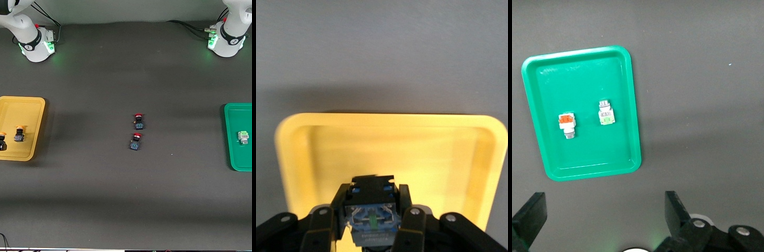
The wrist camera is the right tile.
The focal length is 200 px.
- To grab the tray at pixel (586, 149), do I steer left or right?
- left
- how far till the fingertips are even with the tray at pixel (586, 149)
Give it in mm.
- approx. 403 mm
